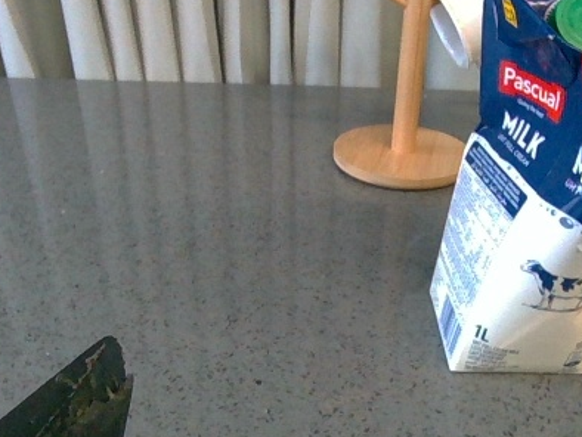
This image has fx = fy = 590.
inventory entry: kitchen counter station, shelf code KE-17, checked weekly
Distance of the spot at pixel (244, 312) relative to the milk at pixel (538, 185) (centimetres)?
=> From the milk at pixel (538, 185) to the spot at pixel (244, 312) it is 17.9cm.
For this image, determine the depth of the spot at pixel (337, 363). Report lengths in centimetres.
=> The distance between the lens and the spot at pixel (337, 363) is 30.9cm.
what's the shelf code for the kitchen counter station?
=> the shelf code is KE-17.
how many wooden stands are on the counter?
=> there's one wooden stand.
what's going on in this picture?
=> a grey speckled countertop with a blue and white carton and a wooden stand on it, with pale curtains behind and a dark gripper tip at the lower left.
